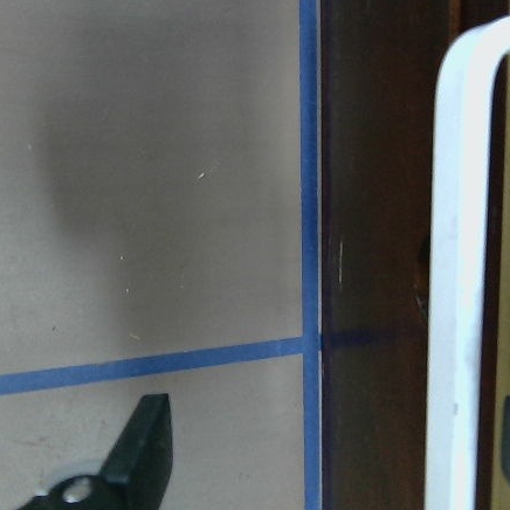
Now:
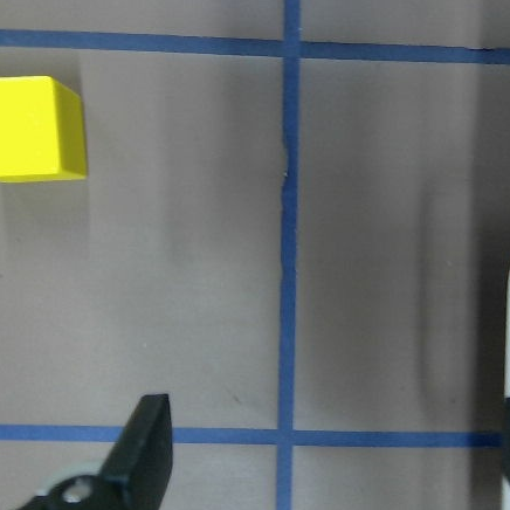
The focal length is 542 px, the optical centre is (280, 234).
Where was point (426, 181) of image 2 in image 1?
out of view
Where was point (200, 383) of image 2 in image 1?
out of view
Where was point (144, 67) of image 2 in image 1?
out of view
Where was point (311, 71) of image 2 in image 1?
out of view
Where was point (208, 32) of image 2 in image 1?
out of view
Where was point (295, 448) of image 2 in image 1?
out of view
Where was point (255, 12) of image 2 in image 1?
out of view
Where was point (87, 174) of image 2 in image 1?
out of view
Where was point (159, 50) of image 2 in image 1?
out of view
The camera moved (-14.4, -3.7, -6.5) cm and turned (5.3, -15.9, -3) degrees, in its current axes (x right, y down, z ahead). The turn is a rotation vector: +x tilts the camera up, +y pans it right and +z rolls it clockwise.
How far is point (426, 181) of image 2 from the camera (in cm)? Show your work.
Same point in image 1: out of view, so can't triangulate
Depth ~ 33.6 cm
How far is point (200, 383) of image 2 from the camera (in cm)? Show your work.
Same point in image 1: out of view, so can't triangulate
Depth ~ 33.3 cm
